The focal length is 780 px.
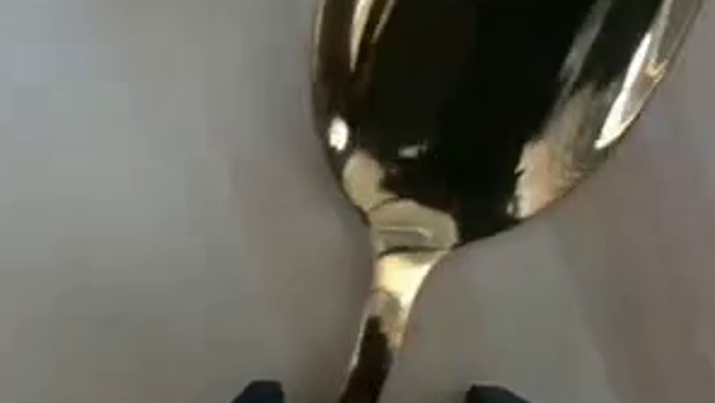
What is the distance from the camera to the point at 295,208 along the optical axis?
0.343ft

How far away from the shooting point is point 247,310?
0.104m

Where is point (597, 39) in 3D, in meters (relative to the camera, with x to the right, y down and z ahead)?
(0.027, -0.018, 0.096)

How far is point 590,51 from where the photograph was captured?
9.6 centimetres

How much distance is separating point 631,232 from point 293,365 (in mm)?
49

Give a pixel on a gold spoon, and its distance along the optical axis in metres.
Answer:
[513, 30], 0.095 metres

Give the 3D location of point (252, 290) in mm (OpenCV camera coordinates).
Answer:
(-14, 12, 104)

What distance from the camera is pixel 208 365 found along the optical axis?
0.341 feet

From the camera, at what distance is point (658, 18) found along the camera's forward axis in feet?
0.316

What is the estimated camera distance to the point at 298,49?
4.10 inches

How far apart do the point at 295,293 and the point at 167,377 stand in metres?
0.021

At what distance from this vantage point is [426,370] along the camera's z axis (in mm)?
106

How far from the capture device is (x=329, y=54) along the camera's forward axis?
96 mm

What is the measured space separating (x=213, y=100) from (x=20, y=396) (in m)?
0.048

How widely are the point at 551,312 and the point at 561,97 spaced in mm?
30
